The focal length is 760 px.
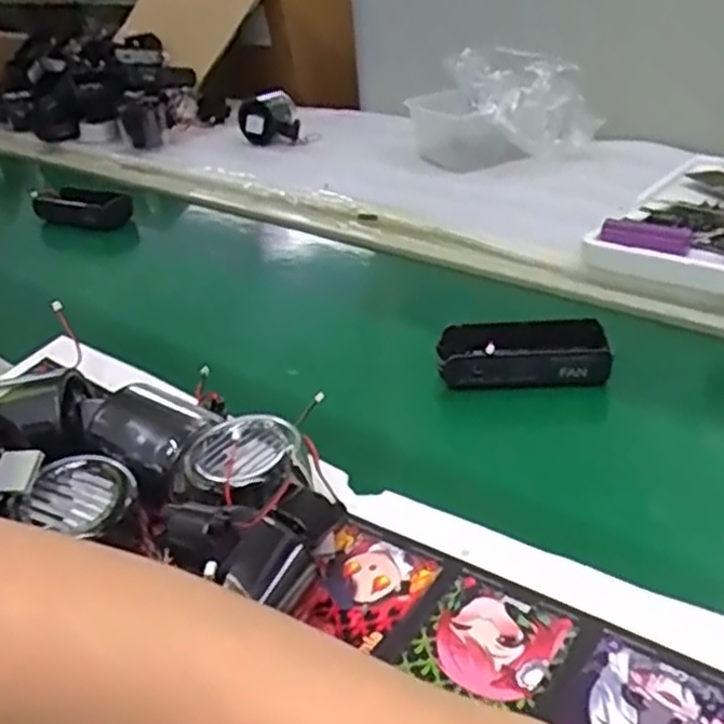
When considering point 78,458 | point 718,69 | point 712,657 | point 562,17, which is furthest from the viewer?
point 718,69

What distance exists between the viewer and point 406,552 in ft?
1.185

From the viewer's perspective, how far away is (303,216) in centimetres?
76.2

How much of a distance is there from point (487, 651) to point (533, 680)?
0.021m

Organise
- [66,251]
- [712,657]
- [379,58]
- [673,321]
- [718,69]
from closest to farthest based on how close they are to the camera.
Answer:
[712,657], [673,321], [66,251], [379,58], [718,69]

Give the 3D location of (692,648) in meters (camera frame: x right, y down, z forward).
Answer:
(0.129, 0.112, 0.296)

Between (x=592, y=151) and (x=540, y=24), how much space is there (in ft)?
1.450

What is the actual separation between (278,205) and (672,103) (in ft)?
2.784

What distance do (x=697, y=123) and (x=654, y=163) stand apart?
0.700m

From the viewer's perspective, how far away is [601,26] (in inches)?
45.15

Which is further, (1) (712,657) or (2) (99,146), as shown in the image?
(2) (99,146)

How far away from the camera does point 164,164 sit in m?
0.973

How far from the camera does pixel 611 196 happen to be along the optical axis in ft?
2.412

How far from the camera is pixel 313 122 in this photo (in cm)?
93.3

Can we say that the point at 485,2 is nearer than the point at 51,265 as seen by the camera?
No

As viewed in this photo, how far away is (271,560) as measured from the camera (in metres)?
0.303

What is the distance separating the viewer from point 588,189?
0.743 m

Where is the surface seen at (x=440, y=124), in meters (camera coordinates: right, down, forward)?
(0.083, -0.252, 0.806)

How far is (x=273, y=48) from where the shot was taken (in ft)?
3.522

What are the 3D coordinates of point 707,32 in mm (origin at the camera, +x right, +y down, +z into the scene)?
(564, -538, 1238)

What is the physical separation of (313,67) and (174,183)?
36.0 cm

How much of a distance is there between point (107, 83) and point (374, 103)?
36.0 cm

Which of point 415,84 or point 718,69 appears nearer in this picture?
point 415,84
